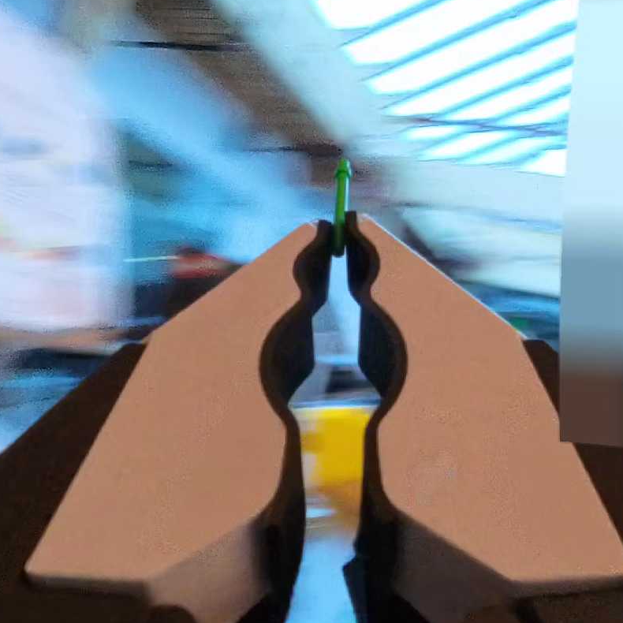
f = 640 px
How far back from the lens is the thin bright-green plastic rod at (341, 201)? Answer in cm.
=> 14.5
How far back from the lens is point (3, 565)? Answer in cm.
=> 6.9
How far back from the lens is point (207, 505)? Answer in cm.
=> 7.4
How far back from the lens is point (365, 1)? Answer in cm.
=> 468.9
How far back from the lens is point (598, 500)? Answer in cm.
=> 7.1
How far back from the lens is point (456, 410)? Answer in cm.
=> 8.3
